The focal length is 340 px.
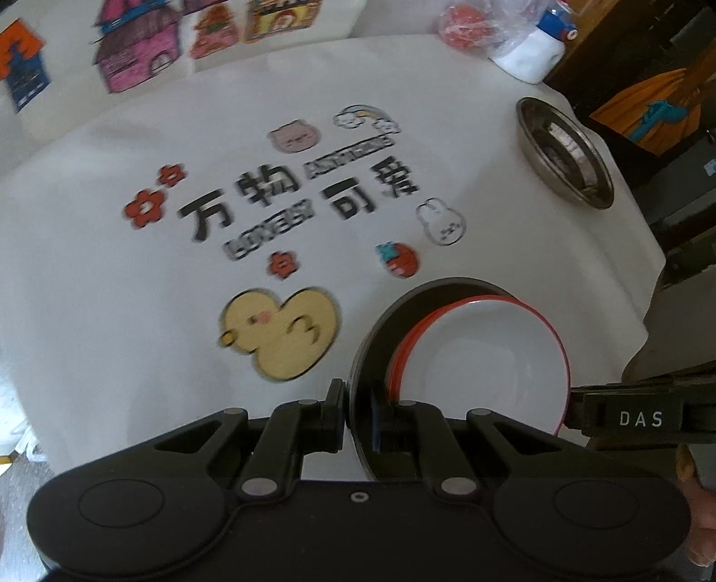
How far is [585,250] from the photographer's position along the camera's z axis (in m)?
0.308

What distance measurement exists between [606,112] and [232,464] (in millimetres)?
1041

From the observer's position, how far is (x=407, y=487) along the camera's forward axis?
0.189ft

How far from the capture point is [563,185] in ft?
0.976

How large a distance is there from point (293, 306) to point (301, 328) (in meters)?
0.014

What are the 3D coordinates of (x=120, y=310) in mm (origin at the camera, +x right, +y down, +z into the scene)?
(-144, 10, 169)

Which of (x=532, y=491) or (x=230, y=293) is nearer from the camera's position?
(x=532, y=491)

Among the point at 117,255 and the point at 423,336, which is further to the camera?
the point at 117,255

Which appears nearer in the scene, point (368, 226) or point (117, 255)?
point (117, 255)

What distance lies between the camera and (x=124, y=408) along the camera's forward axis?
0.152 metres

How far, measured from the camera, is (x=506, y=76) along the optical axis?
0.400 meters

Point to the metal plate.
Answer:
(362,357)

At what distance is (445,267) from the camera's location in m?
0.244

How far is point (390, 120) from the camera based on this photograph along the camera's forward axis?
0.284 m

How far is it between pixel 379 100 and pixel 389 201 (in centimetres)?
12.4

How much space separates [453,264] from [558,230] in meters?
0.153

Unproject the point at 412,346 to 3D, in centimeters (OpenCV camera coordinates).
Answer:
(2.3, 2.3, 14.1)

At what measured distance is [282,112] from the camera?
0.252 metres
